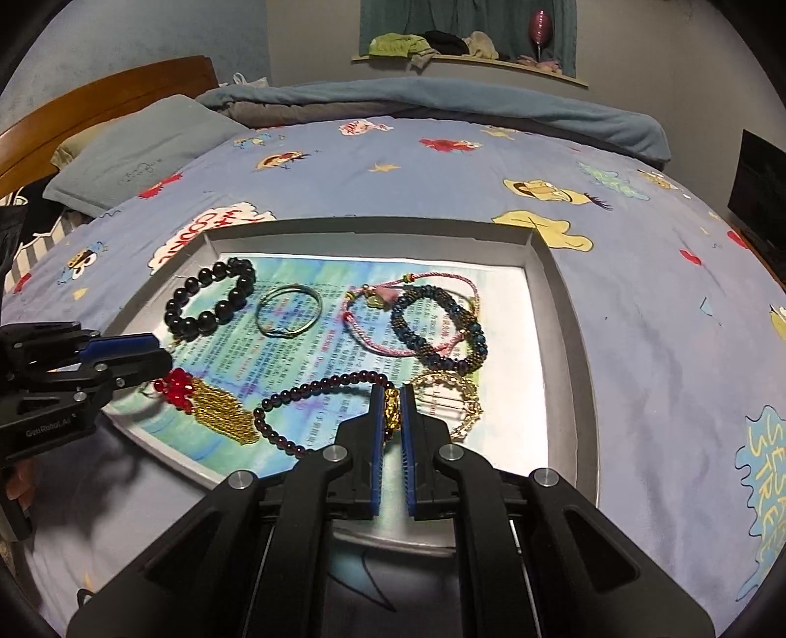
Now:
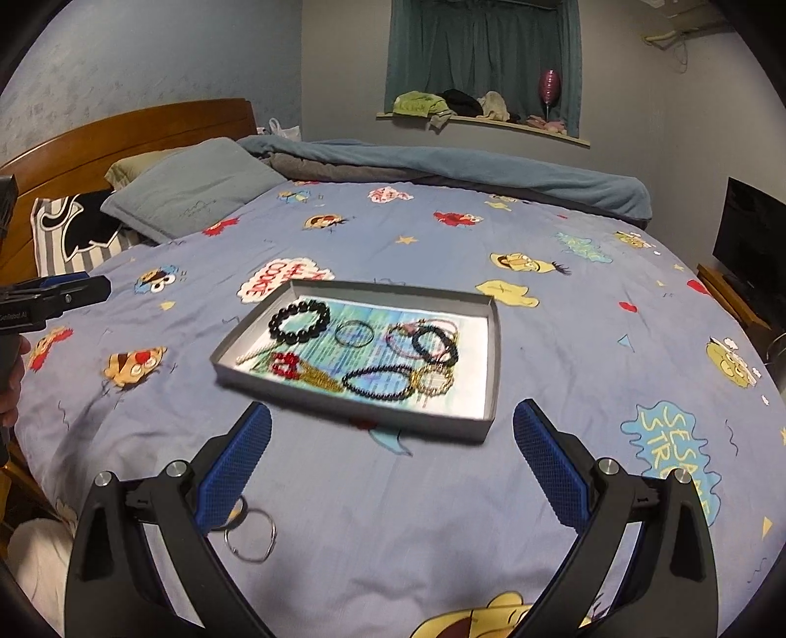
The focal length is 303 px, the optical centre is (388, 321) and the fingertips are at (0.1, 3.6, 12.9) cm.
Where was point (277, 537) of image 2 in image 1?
out of view
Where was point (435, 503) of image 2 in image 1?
out of view
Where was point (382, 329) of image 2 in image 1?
[337, 297]
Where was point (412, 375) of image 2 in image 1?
[392, 397]
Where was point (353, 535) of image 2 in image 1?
out of view
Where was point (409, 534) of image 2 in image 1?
out of view
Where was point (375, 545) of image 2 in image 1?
out of view
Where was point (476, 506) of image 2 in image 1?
out of view
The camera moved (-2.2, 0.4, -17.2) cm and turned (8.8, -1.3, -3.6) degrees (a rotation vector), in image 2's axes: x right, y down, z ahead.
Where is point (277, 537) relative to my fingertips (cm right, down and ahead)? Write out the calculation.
Match in image 1: out of view, so can't triangulate
Depth ≈ 16.9 cm
Right of the camera ≈ -8.2 cm
Down from the camera ≈ 15.8 cm
From the fingertips = (right, down, depth) − fingertips = (-8.2, 15.8, 16.9) − (0.1, 3.6, 12.9) = (-8.3, 12.2, 4.0) cm
Between the fingers? no
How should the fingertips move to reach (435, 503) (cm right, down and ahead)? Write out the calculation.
Match in image 1: out of view, so can't triangulate
Depth ≈ 19.1 cm
Right of the camera ≈ 3.4 cm
Down from the camera ≈ 13.3 cm
From the fingertips = (right, down, depth) − fingertips = (3.4, 13.3, 19.1) − (0.1, 3.6, 12.9) = (3.3, 9.7, 6.2) cm
Between the fingers? no
